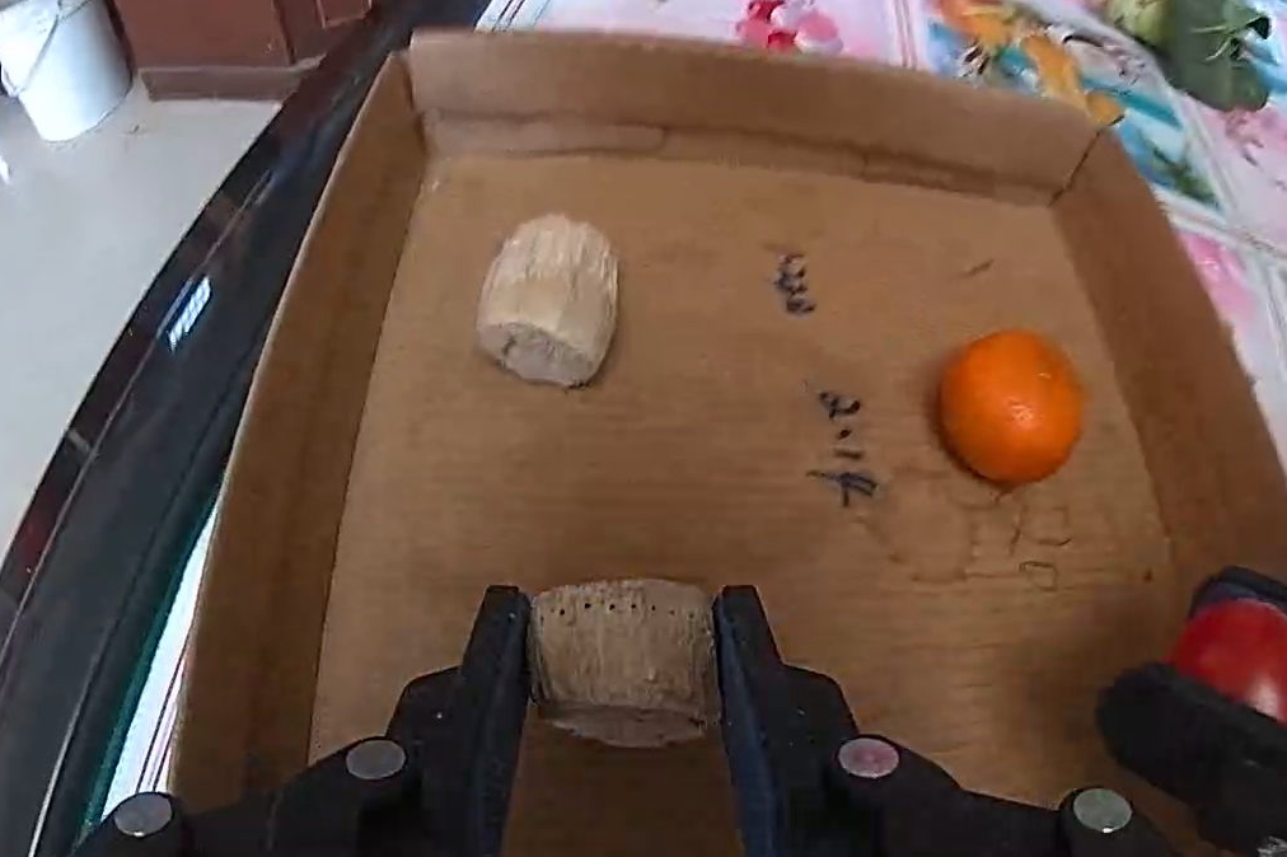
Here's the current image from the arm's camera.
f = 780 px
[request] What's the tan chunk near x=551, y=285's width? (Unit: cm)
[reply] 2.8 cm.
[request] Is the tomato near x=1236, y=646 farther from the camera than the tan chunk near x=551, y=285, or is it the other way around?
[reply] The tan chunk.
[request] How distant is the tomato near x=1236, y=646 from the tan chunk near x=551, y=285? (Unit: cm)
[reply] 14.2 cm.
